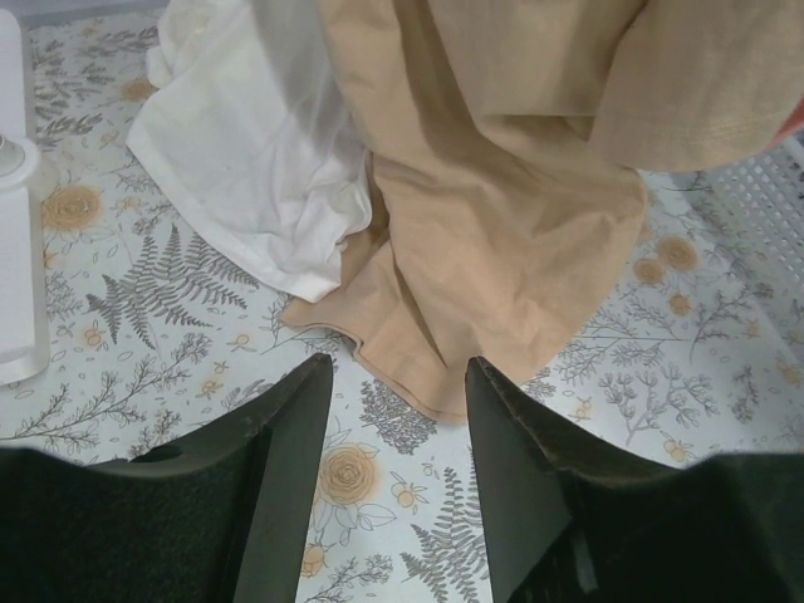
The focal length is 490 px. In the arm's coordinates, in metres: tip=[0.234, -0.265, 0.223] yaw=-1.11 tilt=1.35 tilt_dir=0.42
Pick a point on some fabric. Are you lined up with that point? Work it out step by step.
Fabric: pixel (246, 138)
Spot straight below the gripper: (351, 473)
Gap right in the picture ≈ -0.107 m
Gap up in the picture ≈ 0.280 m
Picture right, in the arm's axes = (cos(yaw), sin(yaw)) = (cos(-1.11), sin(-1.11)) = (0.445, -0.896)
Picture up, in the arm's axes = (-sin(yaw), cos(yaw)) = (0.896, 0.445)
Move = gap right × picture right + gap up × picture up = -0.107 × (0.445, -0.896) + 0.280 × (0.896, 0.445) = (0.203, 0.220) m
New position = tip + move = (0.234, -0.265) + (0.203, 0.220) = (0.437, -0.045) m
Distance to move = √(0.203² + 0.220²) = 0.299 m
Lined up (within 0.02 m)? 0.299 ≥ 0.02, so no
